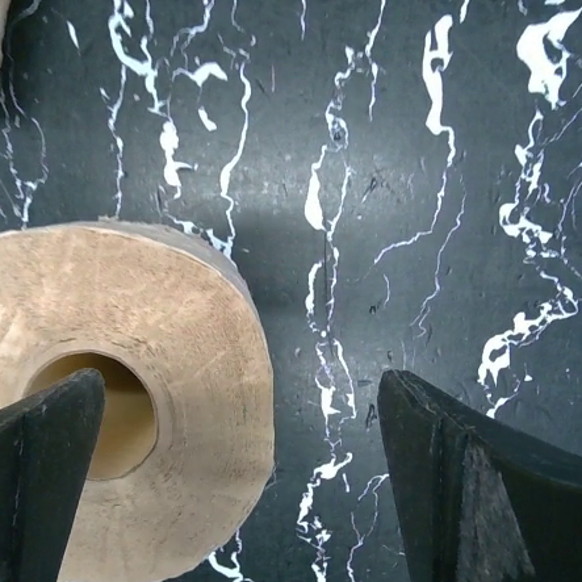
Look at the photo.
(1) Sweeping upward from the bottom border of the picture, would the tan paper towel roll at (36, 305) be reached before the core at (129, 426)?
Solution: no
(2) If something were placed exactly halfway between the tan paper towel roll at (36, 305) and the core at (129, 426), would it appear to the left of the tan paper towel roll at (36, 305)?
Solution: no
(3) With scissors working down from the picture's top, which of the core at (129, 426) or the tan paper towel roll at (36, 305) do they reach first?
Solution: the tan paper towel roll
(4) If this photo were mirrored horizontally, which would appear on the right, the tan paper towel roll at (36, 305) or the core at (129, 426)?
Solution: the tan paper towel roll
